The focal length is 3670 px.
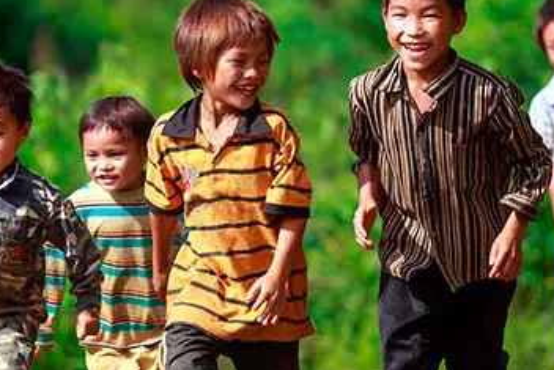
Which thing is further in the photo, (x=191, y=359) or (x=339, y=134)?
(x=339, y=134)

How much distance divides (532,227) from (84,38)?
93.1 ft

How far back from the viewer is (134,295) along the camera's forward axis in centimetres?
1321

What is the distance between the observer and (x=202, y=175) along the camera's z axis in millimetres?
11592

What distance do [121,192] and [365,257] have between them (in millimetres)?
8424

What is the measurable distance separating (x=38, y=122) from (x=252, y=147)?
703 cm

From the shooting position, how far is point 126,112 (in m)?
13.3

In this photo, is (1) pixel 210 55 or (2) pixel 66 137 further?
(2) pixel 66 137

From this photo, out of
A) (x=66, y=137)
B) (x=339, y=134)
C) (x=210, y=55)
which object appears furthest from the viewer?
(x=339, y=134)

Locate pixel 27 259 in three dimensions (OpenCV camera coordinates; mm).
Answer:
(-848, 251, 12466)

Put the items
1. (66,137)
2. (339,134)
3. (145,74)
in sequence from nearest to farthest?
(66,137) < (339,134) < (145,74)

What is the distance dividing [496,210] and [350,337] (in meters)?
8.67

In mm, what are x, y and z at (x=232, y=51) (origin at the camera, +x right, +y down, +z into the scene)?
(-140, -419, 11500)

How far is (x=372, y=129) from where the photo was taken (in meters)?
12.0

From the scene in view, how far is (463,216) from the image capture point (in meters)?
11.8

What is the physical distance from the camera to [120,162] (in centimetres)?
1331

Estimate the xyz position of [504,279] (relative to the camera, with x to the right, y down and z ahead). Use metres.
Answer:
(0.73, 0.30, 11.84)

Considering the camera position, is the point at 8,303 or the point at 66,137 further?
the point at 66,137

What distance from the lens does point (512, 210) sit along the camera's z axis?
11.8 metres

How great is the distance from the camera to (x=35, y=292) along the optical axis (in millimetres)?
12598

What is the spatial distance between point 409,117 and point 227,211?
0.71 meters

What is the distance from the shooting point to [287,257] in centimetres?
1139

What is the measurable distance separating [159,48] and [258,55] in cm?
3411
